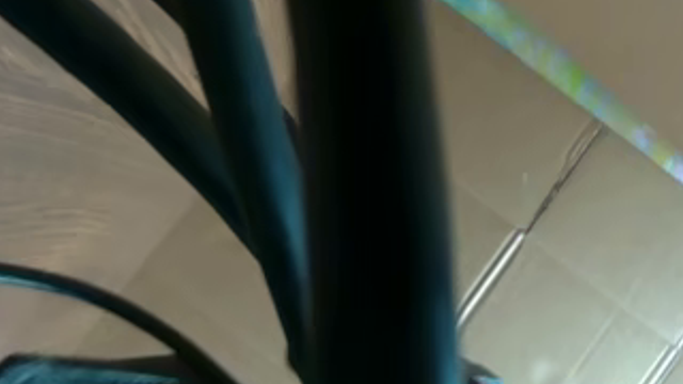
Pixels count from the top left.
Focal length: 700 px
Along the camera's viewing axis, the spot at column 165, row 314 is 104.2 cm out.
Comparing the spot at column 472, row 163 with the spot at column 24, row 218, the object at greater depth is the spot at column 472, row 163.
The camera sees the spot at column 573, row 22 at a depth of 93.9 cm.
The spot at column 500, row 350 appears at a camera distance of 104.4 cm.
